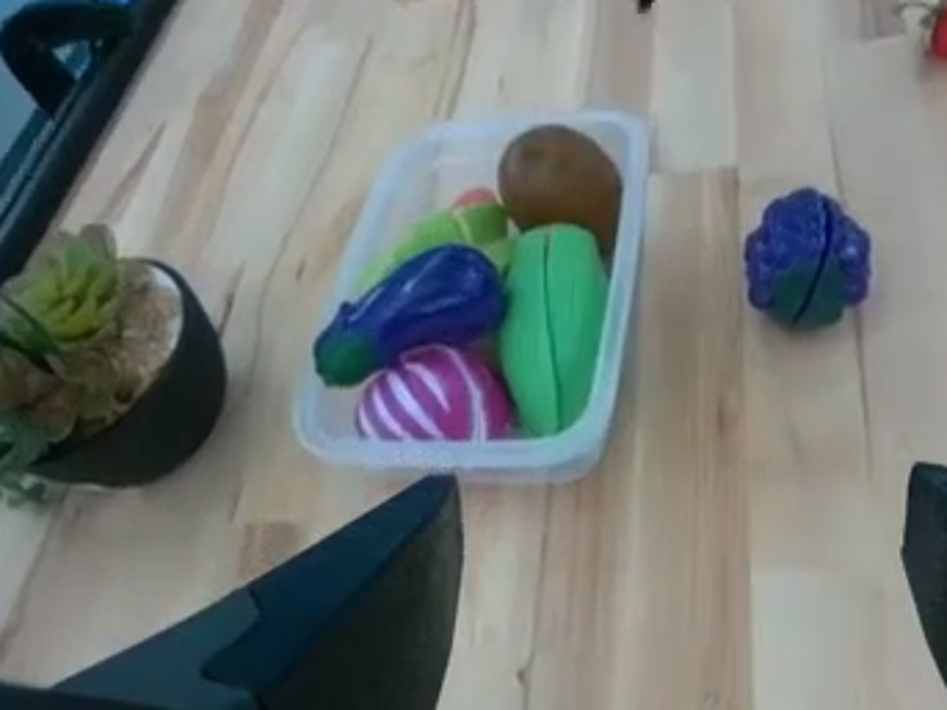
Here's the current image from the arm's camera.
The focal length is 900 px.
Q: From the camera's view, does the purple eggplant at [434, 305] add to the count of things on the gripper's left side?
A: yes
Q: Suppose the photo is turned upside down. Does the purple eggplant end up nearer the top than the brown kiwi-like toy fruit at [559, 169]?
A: yes
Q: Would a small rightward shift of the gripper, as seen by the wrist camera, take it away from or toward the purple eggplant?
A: away from
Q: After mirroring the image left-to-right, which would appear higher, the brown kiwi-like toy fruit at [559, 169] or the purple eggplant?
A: the brown kiwi-like toy fruit
